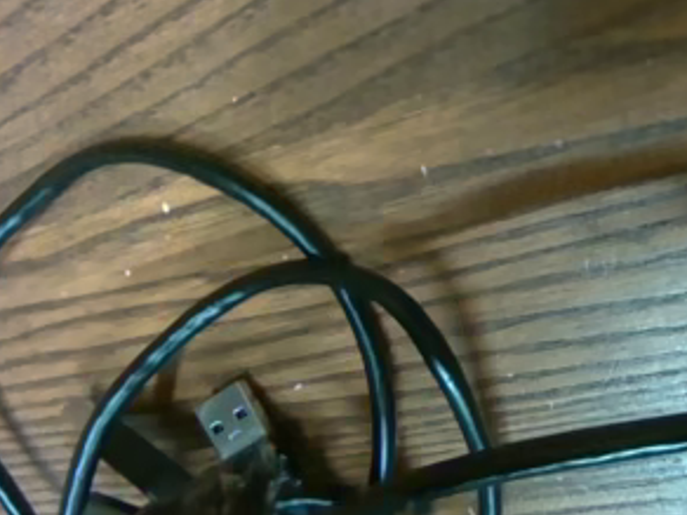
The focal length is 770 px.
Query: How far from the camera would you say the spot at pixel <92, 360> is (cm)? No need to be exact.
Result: 18
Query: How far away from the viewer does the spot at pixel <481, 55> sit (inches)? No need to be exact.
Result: 5
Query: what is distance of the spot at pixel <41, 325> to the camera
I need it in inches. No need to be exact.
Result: 7
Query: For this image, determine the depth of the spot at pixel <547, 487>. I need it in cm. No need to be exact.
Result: 15
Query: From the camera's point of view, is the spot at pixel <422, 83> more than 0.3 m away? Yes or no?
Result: no
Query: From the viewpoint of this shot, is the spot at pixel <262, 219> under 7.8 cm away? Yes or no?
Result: no
